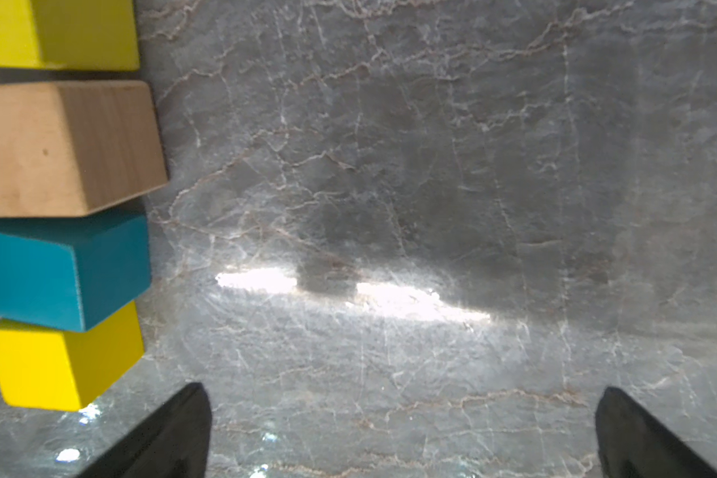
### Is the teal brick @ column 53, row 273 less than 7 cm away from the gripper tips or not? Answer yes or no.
No.

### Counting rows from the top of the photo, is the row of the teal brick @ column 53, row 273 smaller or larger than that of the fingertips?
Smaller.

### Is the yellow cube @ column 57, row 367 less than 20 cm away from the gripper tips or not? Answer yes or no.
Yes.

